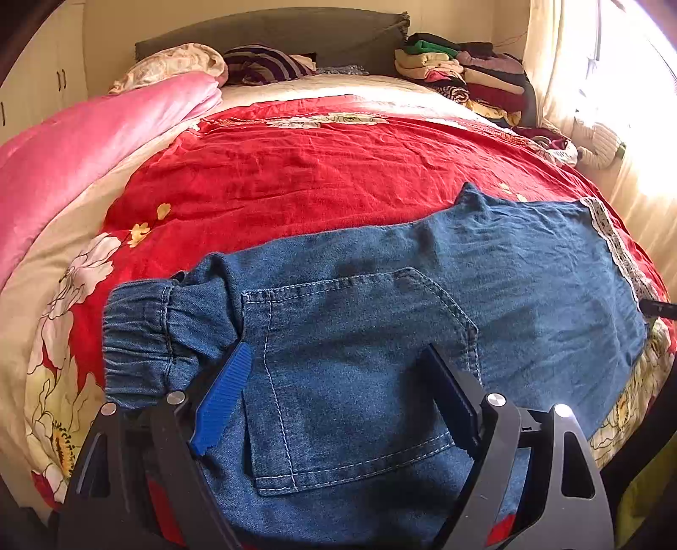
Looking at this photo, what's the depth of the surface at 332,279 (inches)? 5.3 inches
What's the camera's distance to the surface at 526,322 (inches)? 4.7 inches
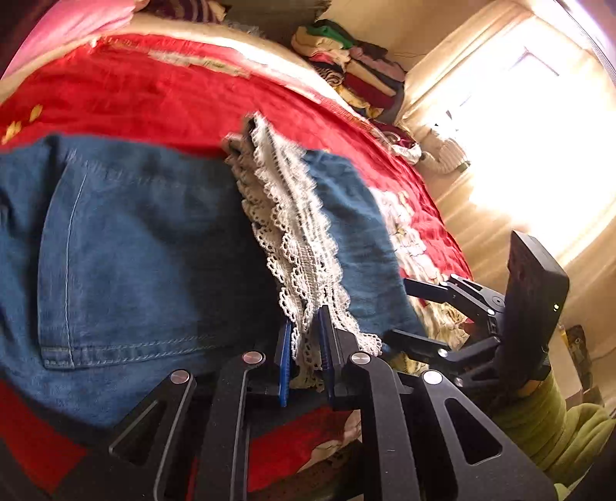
Looking at this photo, what's the depth of the surface at 454,185 (inches)? 53.0 inches
What's the camera's distance to the surface at 401,72 (inches)? 56.3 inches
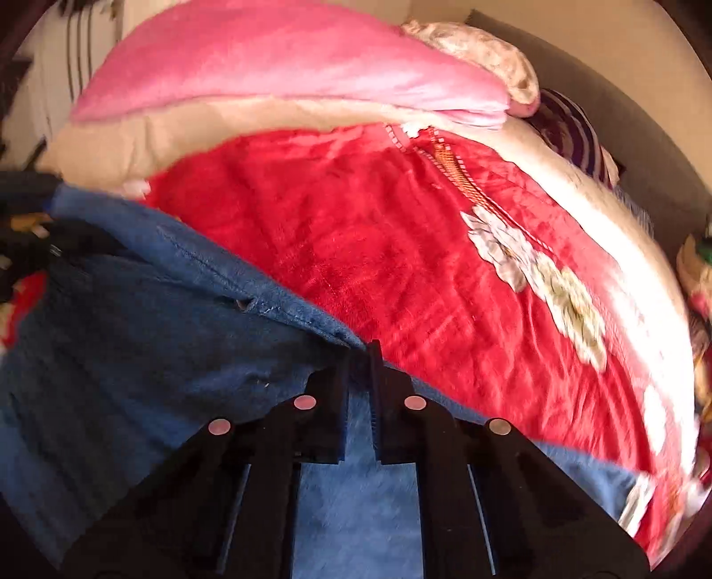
Looking at this photo, what's the depth of the surface at 442,359 (inches)? 5.7 inches
What's the camera's distance to the surface at 441,361 (inches)? 5.7 inches
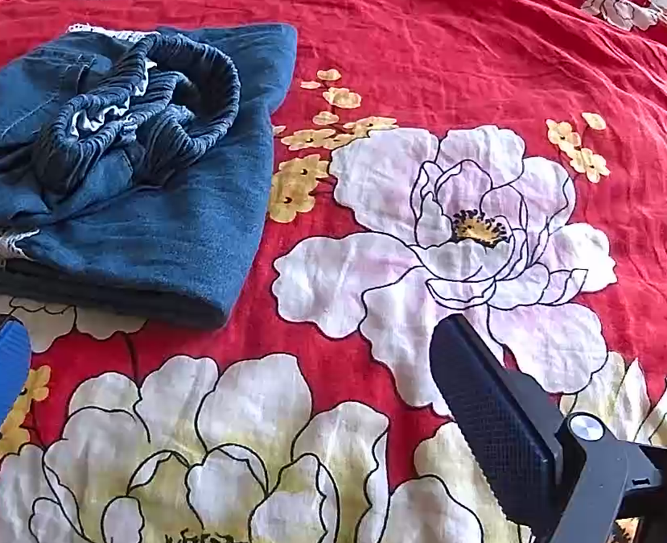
Looking at this photo, what's the depth of the surface at 515,308 (inches)? 7.9 inches
What's the camera's distance to the surface at 146,228 (inches)? 7.7 inches
